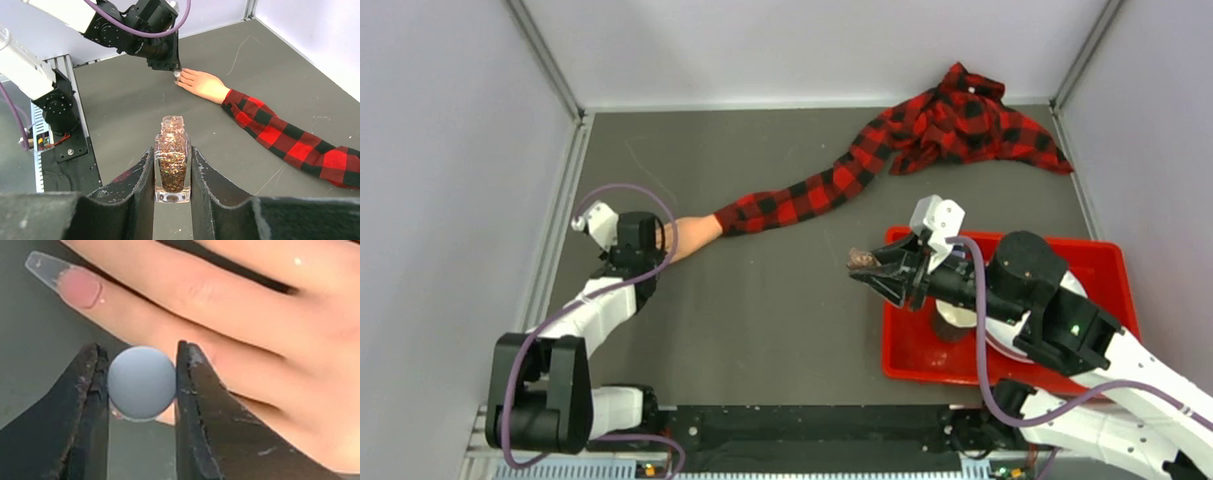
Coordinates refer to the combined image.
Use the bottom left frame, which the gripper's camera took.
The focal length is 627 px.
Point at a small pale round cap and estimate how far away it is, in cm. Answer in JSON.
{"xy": [140, 381], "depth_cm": 13.3}
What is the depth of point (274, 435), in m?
0.091
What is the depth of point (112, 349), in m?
0.191
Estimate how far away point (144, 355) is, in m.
0.135
